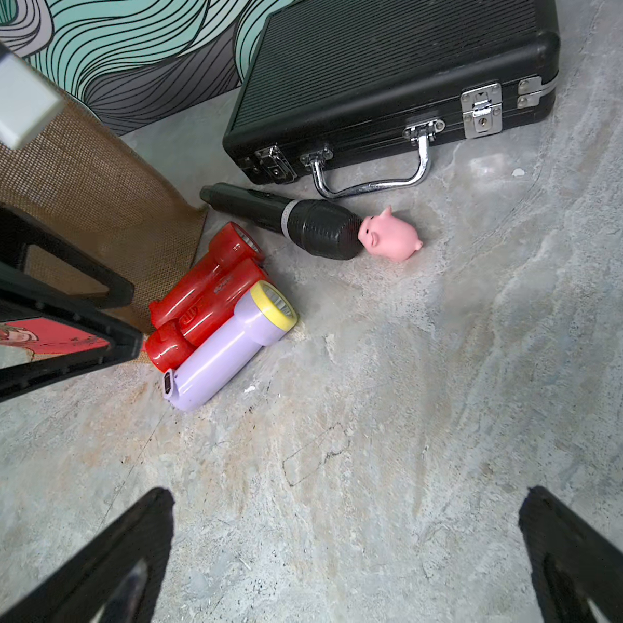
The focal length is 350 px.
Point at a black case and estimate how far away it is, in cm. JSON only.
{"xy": [362, 68], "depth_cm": 31.0}
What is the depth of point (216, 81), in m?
0.566
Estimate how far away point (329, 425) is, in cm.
25.9
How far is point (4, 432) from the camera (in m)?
0.428
